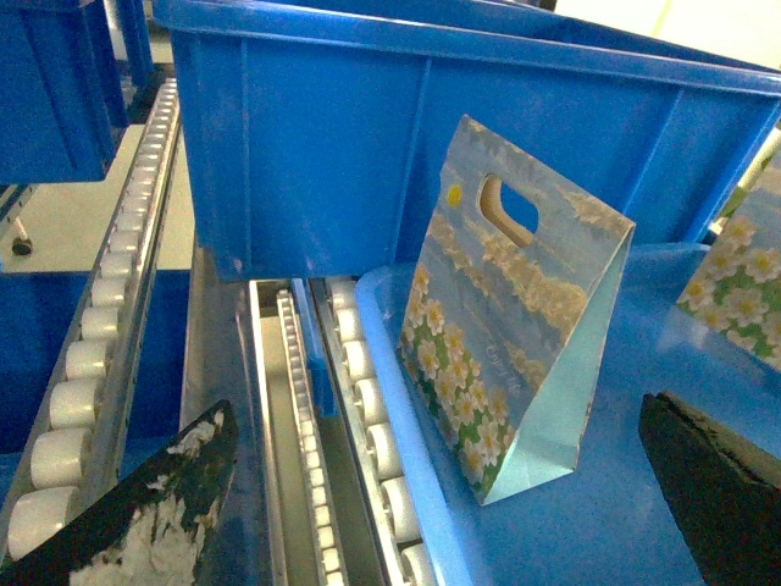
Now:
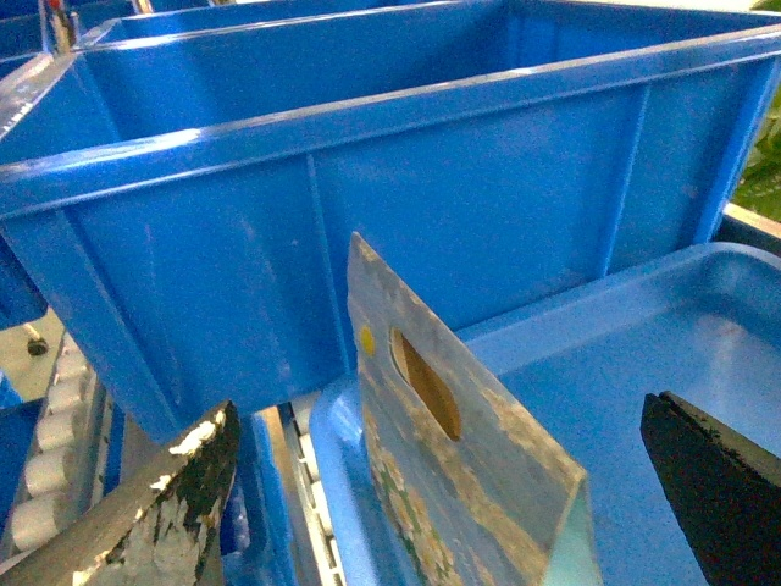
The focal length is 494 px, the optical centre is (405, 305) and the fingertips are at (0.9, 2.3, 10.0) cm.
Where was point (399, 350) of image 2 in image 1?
[484, 198]
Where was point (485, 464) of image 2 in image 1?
[552, 250]
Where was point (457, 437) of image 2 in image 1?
[527, 244]
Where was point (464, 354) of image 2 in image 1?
[555, 177]
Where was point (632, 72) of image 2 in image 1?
[674, 74]
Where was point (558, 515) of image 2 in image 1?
[608, 258]
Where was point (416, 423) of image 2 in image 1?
[488, 247]
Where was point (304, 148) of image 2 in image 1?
[430, 52]
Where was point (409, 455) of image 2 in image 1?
[461, 290]
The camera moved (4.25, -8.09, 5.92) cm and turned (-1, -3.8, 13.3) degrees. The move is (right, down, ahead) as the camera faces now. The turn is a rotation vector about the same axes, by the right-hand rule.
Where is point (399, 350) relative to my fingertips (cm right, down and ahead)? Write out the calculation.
Match in image 1: (484, 198)
Lens distortion: small
Corrected for the turn = (484, 198) rotated by (1, 3.8, -13.3) degrees = (490, 168)
Shift in y = 168 − 350 = -182 px
Pixels from centre = 168 − 305 = -137 px
Depth = (focal length × move down − pixels from centre × move ahead) ÷ shift = (494 × (-8.09) − (-137) × 5.92) ÷ (-182) = (-3996.46 − (-811.04)) ÷ (-182) = -3185.42 ÷ (-182) = 17.5 cm
Right of the camera = (x − centre x) × depth ÷ focal length = (399 − 405) × 17.5 ÷ 494 = -0.2 cm
Down from the camera = (y − centre y) × depth ÷ focal length = (350 − 305) × 17.5 ÷ 494 = 1.6 cm
Offset = (right, down, depth) − fingertips = (-0.2, 1.6, 17.5) − (0.9, 2.3, 10.0) = (-1.1, -0.7, 7.5) cm
If I closed now, would that point be between the fingertips? no
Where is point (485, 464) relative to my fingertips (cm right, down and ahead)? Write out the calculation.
Match in image 1: (552, 250)
Lens distortion: small
Corrected for the turn = (552, 250) rotated by (1, 3.8, -13.3) degrees = (570, 203)
Shift in y = 203 − 464 = -261 px
Pixels from centre = 203 − 305 = -102 px
Depth = (focal length × move down − pixels from centre × move ahead) ÷ shift = (494 × (-8.09) − (-102) × 5.92) ÷ (-261) = (-3996.46 − (-603.84)) ÷ (-261) = -3392.62 ÷ (-261) = 13.0 cm
Right of the camera = (x − centre x) × depth ÷ focal length = (485 − 405) × 13.0 ÷ 494 = 2.1 cm
Down from the camera = (y − centre y) × depth ÷ focal length = (464 − 305) × 13.0 ÷ 494 = 4.2 cm
Offset = (right, down, depth) − fingertips = (2.1, 4.2, 13.0) − (0.9, 2.3, 10.0) = (1.2, 1.9, 3.0) cm
If I closed now, would that point be between the fingertips? no
